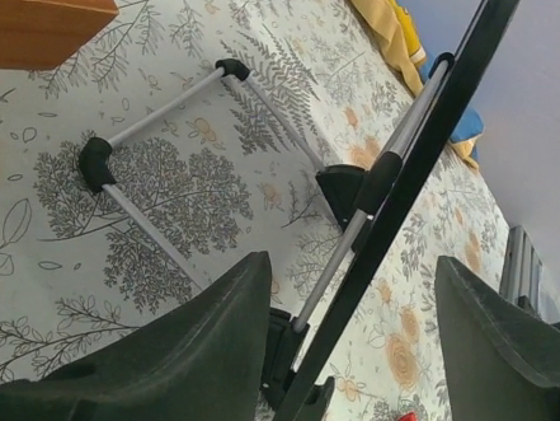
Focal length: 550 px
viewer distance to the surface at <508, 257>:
29.5 inches
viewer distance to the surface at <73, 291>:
9.0 inches
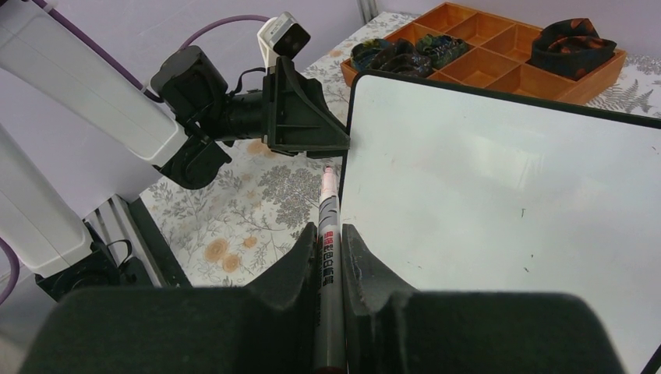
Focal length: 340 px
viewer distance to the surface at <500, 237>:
10.9 inches
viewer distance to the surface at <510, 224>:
10.6 inches
